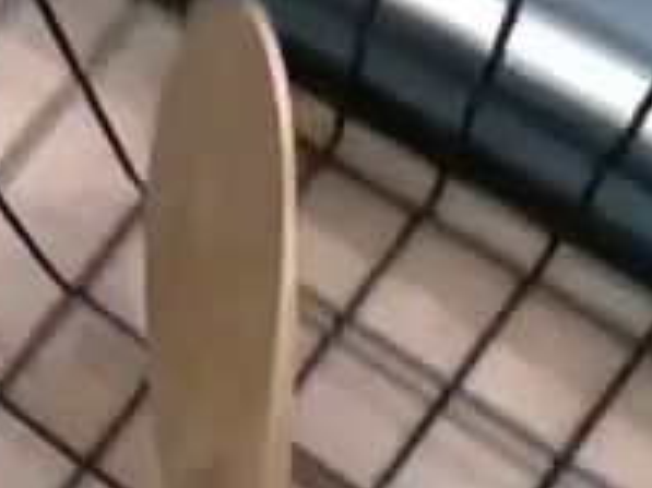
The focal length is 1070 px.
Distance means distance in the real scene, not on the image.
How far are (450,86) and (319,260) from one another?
0.04 metres

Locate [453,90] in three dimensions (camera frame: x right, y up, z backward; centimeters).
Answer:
(2.4, 3.0, -23.3)

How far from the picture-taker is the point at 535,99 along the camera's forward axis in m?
0.23

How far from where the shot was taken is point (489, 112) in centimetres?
23.2

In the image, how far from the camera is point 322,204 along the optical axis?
0.24 meters

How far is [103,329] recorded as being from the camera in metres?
0.22

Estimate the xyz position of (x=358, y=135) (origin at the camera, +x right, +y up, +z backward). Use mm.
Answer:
(5, 23, -245)

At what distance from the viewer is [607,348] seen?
0.23 m

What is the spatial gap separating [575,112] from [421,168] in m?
0.03

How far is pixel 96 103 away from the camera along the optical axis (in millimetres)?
232

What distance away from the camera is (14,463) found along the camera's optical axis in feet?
0.69

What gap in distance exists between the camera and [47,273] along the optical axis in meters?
0.23

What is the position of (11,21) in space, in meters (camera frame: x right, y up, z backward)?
(-0.075, 0.053, -0.251)

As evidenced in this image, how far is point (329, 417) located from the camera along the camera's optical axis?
0.22m
